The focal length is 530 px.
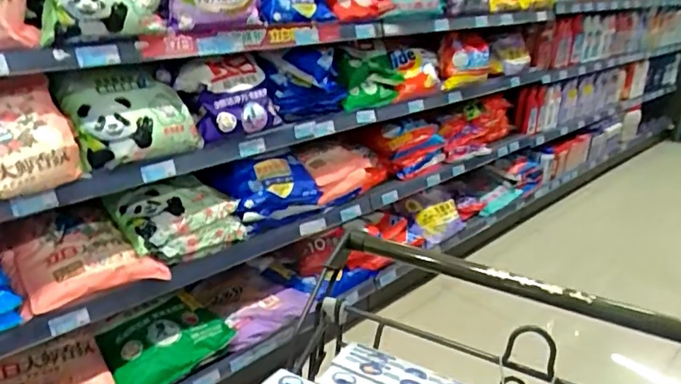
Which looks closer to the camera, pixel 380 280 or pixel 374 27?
pixel 374 27

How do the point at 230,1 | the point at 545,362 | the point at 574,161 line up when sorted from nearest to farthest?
the point at 545,362
the point at 230,1
the point at 574,161

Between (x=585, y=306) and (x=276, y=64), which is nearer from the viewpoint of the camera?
(x=585, y=306)

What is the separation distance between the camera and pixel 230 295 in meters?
1.697

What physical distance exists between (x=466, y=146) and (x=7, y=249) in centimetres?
143.8

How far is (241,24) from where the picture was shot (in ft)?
3.972

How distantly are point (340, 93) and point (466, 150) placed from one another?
0.644 m

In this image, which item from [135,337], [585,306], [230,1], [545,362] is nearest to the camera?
[545,362]

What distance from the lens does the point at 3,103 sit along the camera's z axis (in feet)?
3.319

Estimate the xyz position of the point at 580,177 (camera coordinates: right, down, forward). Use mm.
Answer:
(1176, -71, 2621)

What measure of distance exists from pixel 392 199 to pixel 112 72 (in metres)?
0.962

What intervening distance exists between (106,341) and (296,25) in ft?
3.073

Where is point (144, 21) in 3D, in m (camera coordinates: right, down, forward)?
(-0.416, -0.362, 1.135)

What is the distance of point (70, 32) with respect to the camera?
1035mm

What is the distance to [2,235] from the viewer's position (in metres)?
1.263

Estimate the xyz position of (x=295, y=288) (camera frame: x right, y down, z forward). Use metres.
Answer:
(-0.139, 0.299, 1.653)

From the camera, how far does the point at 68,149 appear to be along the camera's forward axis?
3.375 feet

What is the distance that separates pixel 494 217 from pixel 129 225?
58.90 inches

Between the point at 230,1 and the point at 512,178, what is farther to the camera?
the point at 512,178

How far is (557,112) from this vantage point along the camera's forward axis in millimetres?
2278

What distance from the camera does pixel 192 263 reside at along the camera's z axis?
1.360m

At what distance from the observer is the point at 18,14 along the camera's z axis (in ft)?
3.198

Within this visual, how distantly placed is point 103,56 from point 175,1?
0.745 feet
